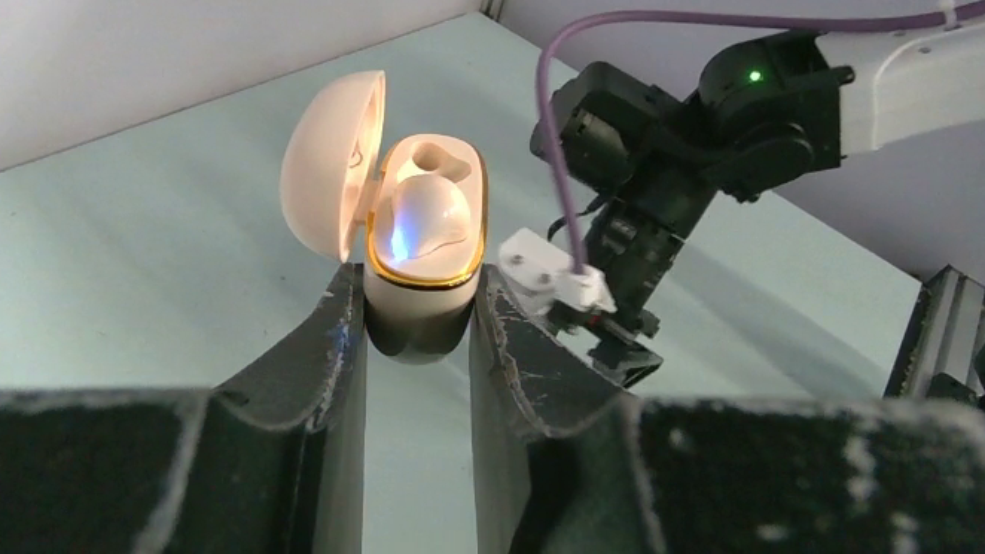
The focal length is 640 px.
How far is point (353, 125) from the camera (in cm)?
11.7
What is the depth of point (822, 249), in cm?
75.9
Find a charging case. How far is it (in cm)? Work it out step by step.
Location: (414, 203)
Edge pixels: (316, 97), (468, 305)
Size in pixels = sqrt((468 - 316)**2 + (305 - 97)**2) = 258 px
Actual size ~ 4.9 cm
Depth = focal length * actual size / size in pixels = 640 * 4.9 / 258 = 12.2 cm
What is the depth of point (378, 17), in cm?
86.5
